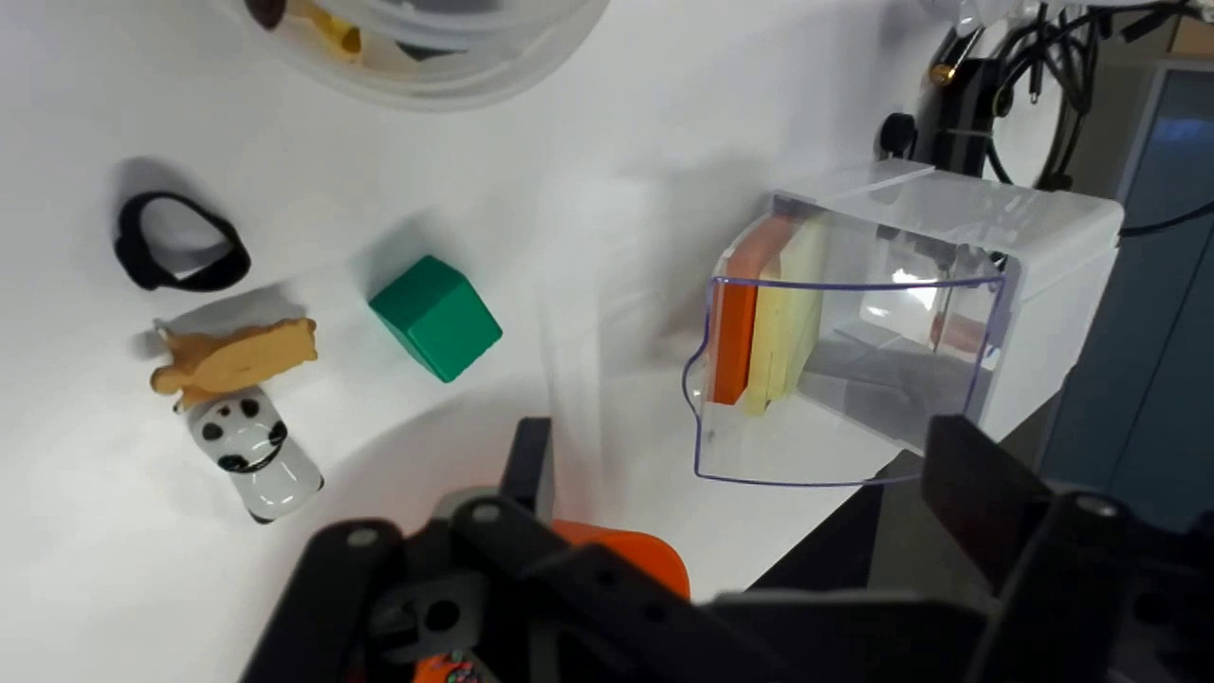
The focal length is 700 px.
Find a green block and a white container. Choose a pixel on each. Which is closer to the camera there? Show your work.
Green block: pixel (437, 317), depth: about 24.6 cm
White container: pixel (1068, 295), depth: about 34.4 cm
Comparison: 24.6 < 34.4
Closer: green block
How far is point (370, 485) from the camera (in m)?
0.288
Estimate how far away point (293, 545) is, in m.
0.275
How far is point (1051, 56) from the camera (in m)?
0.501
